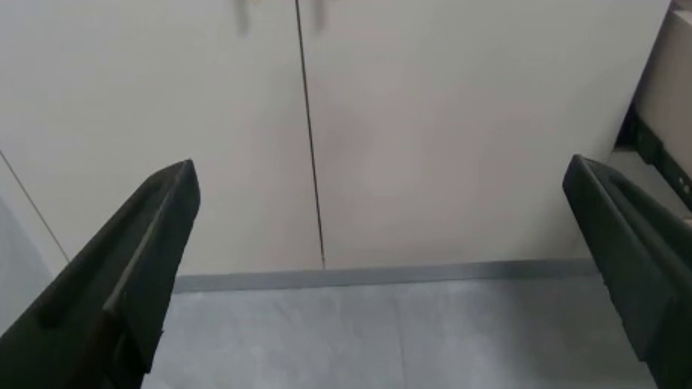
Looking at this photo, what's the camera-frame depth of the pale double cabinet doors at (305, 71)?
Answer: around 55.9 cm
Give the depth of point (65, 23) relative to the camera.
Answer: around 50.6 cm
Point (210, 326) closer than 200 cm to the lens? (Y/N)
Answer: Y
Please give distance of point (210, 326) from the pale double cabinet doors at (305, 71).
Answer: around 53.8 cm
